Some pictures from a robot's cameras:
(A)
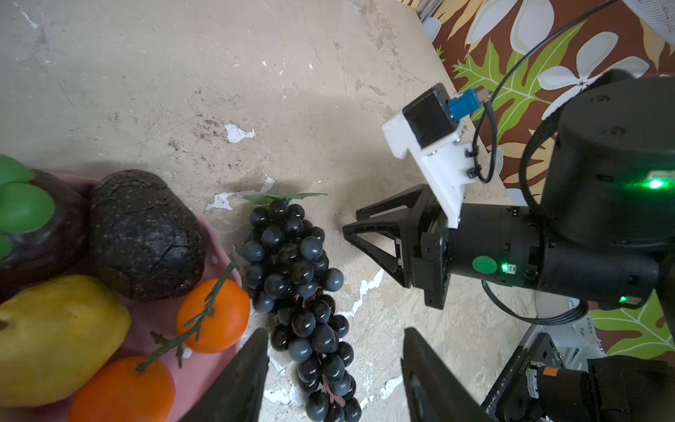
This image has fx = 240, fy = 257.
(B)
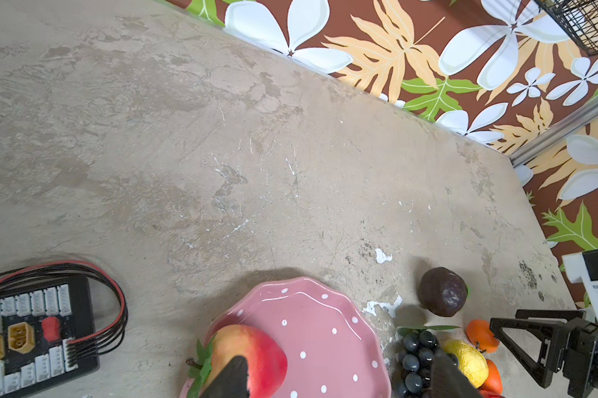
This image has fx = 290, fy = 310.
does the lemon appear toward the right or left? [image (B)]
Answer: Right.
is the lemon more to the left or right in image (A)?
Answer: Left.
